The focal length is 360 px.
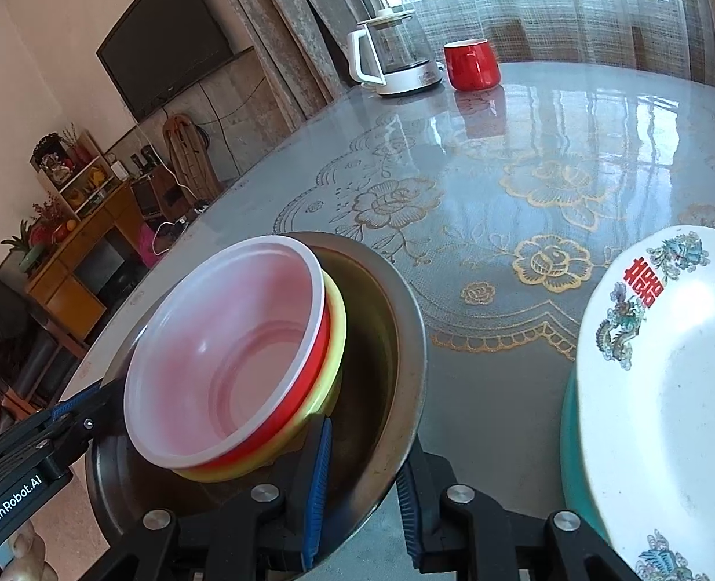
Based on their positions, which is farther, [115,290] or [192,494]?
[115,290]

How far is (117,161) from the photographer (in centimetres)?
219.0

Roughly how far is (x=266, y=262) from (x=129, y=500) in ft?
0.457

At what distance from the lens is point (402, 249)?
27.1 cm

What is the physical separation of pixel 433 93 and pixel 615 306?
580 mm

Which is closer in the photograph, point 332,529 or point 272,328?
point 332,529

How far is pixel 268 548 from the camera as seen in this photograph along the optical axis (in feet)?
0.187

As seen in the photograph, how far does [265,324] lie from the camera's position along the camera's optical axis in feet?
0.625

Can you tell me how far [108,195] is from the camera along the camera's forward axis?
2147 millimetres

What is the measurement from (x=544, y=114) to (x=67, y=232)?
9.834 feet

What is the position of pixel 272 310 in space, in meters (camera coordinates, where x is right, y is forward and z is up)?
(-0.045, 0.186, -0.010)

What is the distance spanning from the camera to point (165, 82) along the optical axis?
141.4cm

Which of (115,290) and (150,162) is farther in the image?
(115,290)

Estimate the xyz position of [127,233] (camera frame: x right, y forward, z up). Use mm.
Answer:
(-1749, 2292, 481)

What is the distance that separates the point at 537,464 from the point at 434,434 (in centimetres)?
5.3

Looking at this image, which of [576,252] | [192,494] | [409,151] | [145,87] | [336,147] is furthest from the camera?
[145,87]

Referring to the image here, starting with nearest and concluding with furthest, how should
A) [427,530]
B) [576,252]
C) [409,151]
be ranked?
[427,530] < [576,252] < [409,151]

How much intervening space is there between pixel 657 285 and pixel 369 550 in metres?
0.180

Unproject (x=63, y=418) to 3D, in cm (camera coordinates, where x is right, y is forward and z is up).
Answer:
(-14.9, 12.5, -5.9)

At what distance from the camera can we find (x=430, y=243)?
0.266m

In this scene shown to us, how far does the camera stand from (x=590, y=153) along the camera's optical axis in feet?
0.946

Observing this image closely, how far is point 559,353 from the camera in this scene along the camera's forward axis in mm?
165

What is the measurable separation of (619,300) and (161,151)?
236.8 cm
